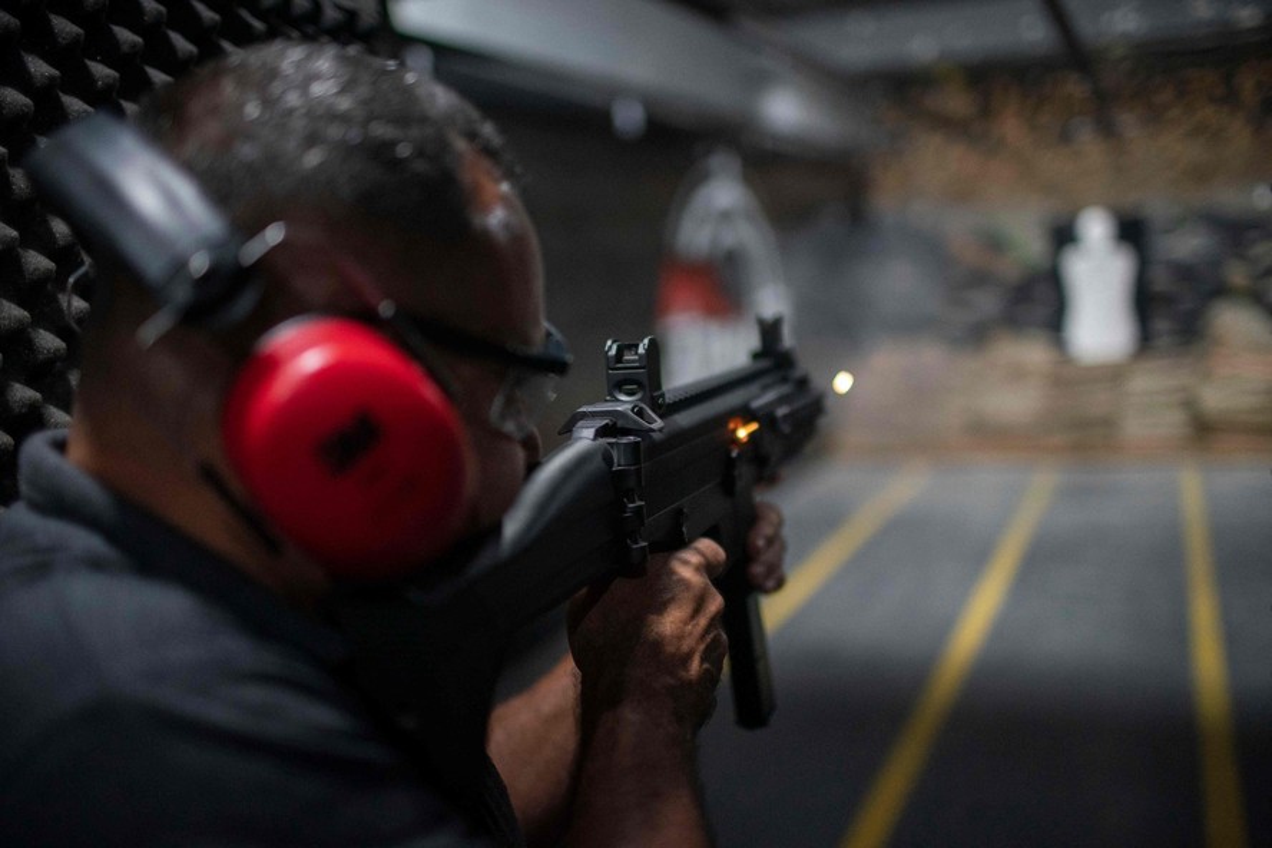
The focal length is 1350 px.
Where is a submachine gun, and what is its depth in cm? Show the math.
Location: (599, 533)
Edges: (380, 696), (805, 378)
Apparent size = √((805 − 380)² + (696 − 378)²) = 531 px
Actual size ≈ 33.1 cm
Distance = focal length × actual size / apparent size = 1350 × 33.1 / 531 = 84.2 cm
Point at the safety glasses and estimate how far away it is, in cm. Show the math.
Location: (517, 361)
Edges: (377, 311), (555, 396)
Apparent size = √((555 − 377)² + (396 − 311)²) = 197 px
Actual size ≈ 10.0 cm
Distance = focal length × actual size / apparent size = 1350 × 10.0 / 197 = 68.5 cm
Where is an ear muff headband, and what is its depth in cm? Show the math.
Location: (300, 378)
Edges: (63, 129), (441, 550)
Apparent size = √((441 − 63)² + (550 − 129)²) = 566 px
Actual size ≈ 25.1 cm
Distance = focal length × actual size / apparent size = 1350 × 25.1 / 566 = 59.9 cm
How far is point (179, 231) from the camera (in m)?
0.59
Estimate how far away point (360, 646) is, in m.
0.66
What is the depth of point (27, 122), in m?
0.95
